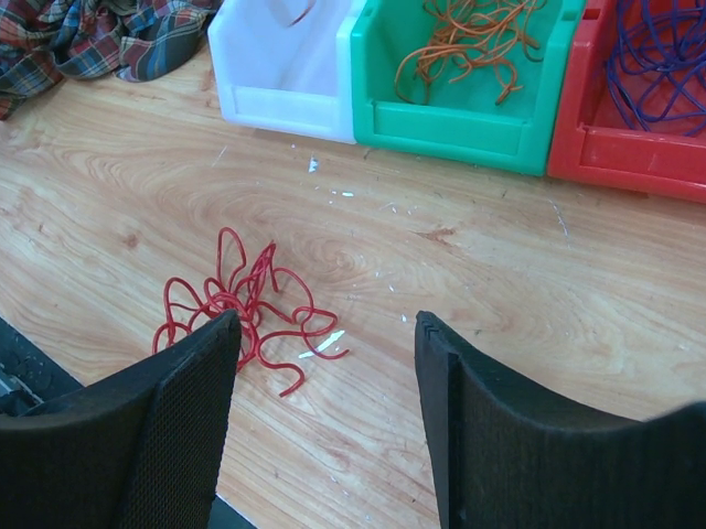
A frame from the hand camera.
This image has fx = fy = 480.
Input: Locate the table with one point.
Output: <547, 276>
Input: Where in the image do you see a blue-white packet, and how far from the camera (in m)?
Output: I can't find the blue-white packet in this picture.
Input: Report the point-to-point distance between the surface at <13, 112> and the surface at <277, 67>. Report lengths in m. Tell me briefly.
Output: Close to 0.387 m.
